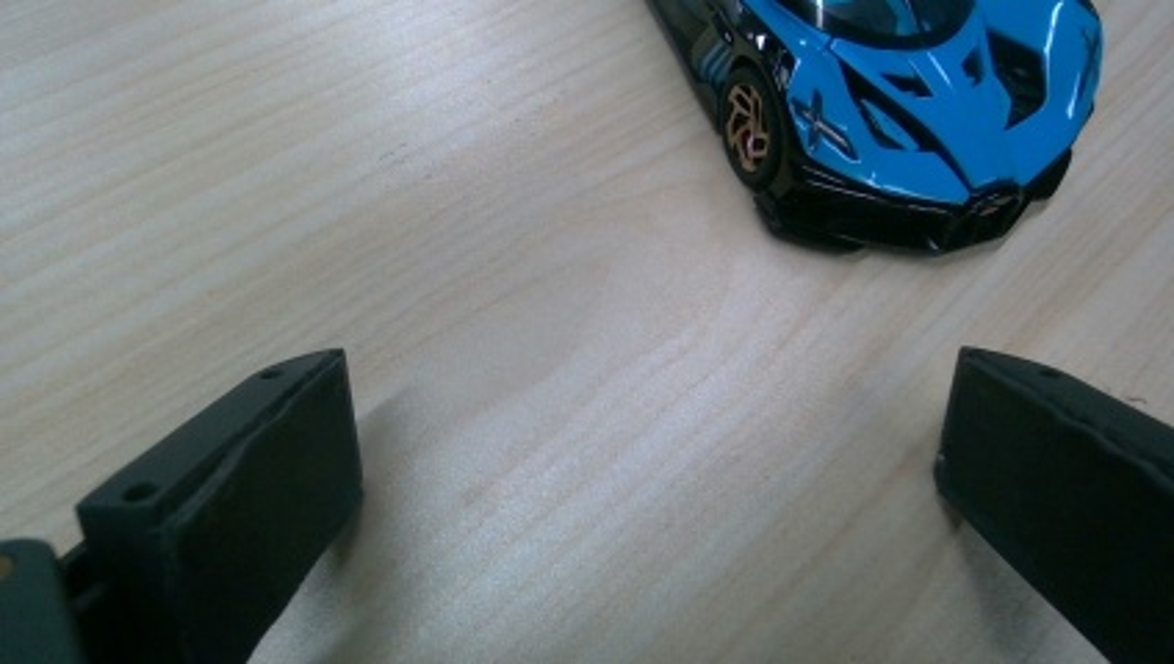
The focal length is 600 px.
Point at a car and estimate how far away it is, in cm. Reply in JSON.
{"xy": [898, 109], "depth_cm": 11.2}
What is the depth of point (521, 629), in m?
0.089
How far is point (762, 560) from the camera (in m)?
0.094
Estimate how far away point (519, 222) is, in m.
0.122
